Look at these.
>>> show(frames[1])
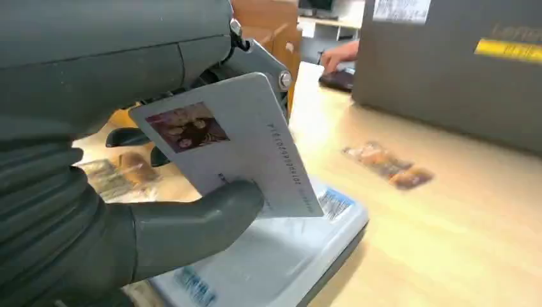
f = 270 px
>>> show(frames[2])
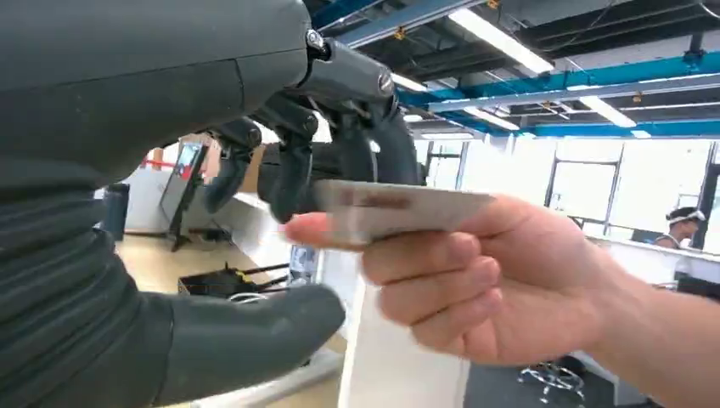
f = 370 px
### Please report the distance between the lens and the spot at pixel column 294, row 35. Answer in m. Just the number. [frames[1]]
0.328

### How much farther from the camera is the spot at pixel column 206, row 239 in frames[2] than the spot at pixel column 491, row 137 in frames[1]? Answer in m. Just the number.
1.024

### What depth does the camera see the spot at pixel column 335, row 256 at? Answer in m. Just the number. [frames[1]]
0.159

